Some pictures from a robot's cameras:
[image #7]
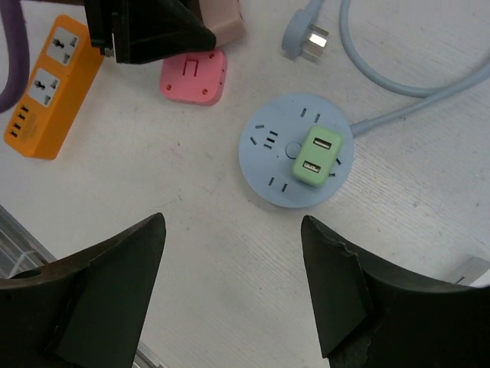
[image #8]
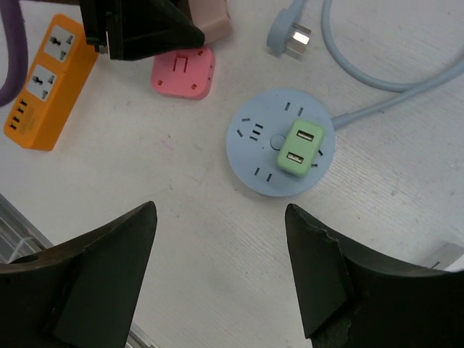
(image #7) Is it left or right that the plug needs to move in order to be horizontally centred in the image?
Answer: left
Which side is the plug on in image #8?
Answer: right
